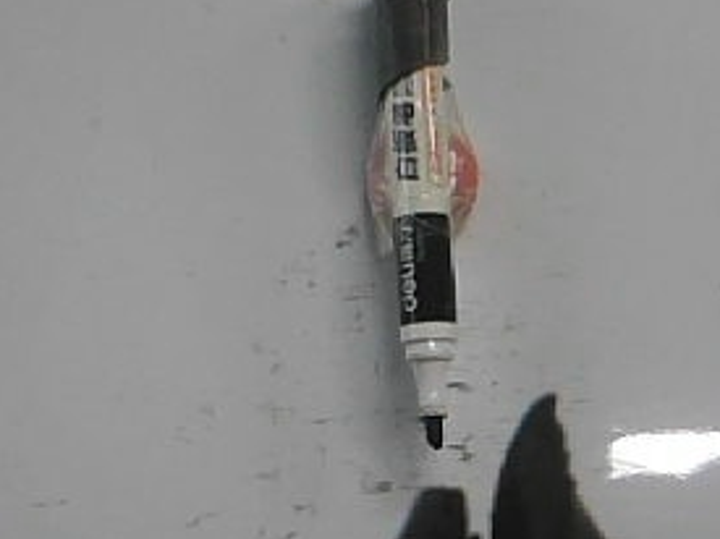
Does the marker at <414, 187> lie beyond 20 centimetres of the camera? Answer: yep
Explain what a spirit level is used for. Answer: It is used to check whether a surface is perfectly horizontal or vertical.
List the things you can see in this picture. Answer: An uncapped marker, a clear and reddish object behind it, a smudged pale surface, dark gripper tips
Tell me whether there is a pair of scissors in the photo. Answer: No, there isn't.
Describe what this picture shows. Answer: An uncapped black-and-white marker rests over a clear and reddish object on a pale, smudged surface, with dark gripper tips at the bottom edge.
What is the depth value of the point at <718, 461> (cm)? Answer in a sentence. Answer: From where the picture was taken, the point at <718, 461> is about 32.6 centimetres away.
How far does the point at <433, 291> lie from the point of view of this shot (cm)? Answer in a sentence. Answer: The point at <433, 291> sits 31.7 centimetres from the camera.
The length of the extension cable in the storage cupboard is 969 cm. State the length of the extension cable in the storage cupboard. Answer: 969 cm
